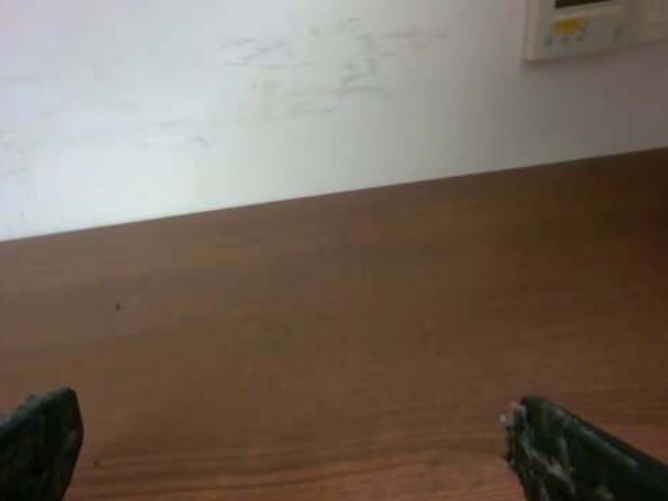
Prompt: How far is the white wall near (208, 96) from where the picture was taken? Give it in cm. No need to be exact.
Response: 54 centimetres.

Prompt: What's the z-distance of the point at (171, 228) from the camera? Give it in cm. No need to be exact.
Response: 58 centimetres.

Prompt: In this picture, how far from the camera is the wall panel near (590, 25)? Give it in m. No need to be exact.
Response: 0.55 metres.

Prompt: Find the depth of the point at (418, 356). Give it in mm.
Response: 346 millimetres.

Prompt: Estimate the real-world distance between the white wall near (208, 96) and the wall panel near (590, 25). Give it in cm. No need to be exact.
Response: 47 centimetres.

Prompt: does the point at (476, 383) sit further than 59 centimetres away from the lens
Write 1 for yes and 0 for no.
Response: 0

